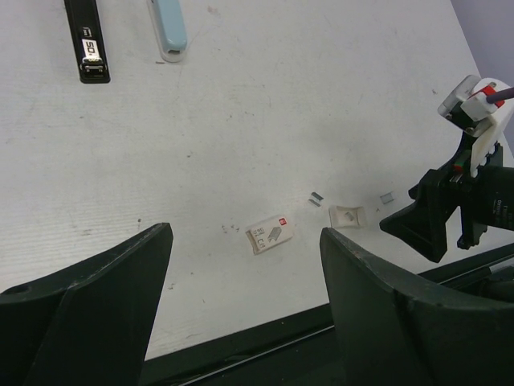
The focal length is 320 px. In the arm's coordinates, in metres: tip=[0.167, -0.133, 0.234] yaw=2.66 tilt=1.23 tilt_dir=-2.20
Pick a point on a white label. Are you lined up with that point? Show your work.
White label: pixel (90, 44)
Going straight down, the gripper lands at: (173, 269)
Error right in the picture ~ -0.117 m
Error up in the picture ~ 0.230 m
Picture right, in the arm's axes = (cos(yaw), sin(yaw)) = (cos(2.66), sin(2.66)) = (-0.886, 0.463)
Picture up, in the arm's axes = (-sin(yaw), cos(yaw)) = (-0.463, -0.886)
Move = error right * picture right + error up * picture up = -0.117 * (-0.886, 0.463) + 0.230 * (-0.463, -0.886) = (-0.003, -0.258) m
Goal = tip + move = (0.167, -0.133) + (-0.003, -0.258) = (0.164, -0.391) m
Length of the move = sqrt((-0.003)**2 + (-0.258)**2) = 0.258 m
Lined up (within 0.02 m)? 0.258 >= 0.02, so no
